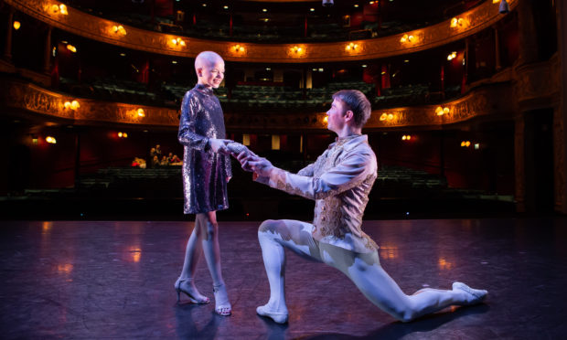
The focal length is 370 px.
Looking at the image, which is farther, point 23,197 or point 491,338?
point 23,197

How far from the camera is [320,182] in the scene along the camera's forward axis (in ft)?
5.58

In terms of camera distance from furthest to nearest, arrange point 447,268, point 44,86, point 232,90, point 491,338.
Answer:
point 232,90 → point 44,86 → point 447,268 → point 491,338

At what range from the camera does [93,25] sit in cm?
1484

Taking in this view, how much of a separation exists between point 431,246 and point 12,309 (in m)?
3.96

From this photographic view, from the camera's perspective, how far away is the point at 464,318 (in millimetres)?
2076

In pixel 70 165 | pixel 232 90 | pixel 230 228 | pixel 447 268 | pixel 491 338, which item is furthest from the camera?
pixel 232 90

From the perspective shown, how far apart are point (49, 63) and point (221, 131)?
575 inches

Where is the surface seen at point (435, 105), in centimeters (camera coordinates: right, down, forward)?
(627, -266, 1528)

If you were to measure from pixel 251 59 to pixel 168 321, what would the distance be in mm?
17889

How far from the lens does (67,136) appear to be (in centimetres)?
1534

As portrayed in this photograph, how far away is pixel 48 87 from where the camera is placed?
12055 mm

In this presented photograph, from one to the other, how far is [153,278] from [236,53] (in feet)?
56.3

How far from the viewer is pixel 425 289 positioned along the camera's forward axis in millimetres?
2074

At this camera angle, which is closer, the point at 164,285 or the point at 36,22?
the point at 164,285

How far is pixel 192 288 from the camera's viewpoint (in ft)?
7.43

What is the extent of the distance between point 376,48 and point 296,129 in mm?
5391

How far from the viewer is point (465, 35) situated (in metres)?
14.3

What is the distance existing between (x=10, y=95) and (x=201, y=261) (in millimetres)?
9480

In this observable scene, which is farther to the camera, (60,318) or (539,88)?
(539,88)

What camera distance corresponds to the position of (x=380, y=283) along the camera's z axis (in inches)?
70.6

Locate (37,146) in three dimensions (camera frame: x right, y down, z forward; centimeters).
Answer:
(-909, -86, 1373)

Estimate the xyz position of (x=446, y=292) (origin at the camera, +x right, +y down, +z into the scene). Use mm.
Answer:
(934, 704, 2123)
